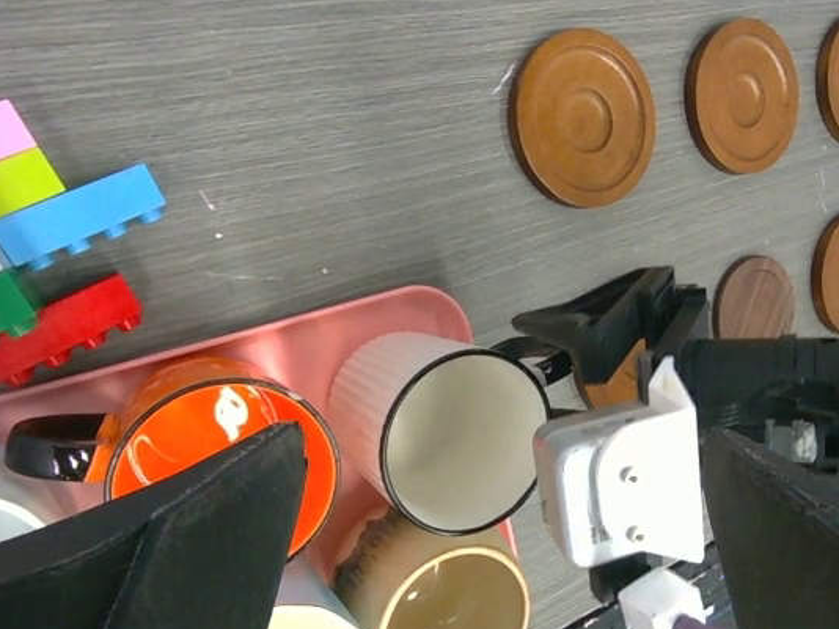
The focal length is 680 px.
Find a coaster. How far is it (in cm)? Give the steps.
Pixel: (583, 106)
Edges: (582, 30), (582, 206)
Apparent size = 206 − 30 = 176 px
Actual size ≈ 10.7 cm
Distance from the camera = focal length × actual size / apparent size = 680 × 10.7 / 176 = 41.3 cm
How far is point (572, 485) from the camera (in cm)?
19.6
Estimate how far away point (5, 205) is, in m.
0.27
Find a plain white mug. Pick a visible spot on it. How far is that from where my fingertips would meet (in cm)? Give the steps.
Where the fingertips would meet: at (500, 435), depth ≈ 14.9 cm
Plain white mug: at (435, 403), depth ≈ 33.3 cm
Ahead = object depth − fingertip depth = 33.3 − 14.9 = 18.4 cm
Right of the fingertips ≈ -3.5 cm
Down from the fingertips ≈ 0.7 cm
Distance = √(ahead² + right² + down²) = √(18.4² + (-3.5)² + 0.7²) = 18.7 cm
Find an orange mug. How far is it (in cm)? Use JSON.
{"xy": [209, 400], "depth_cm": 26.6}
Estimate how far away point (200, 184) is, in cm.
33.2
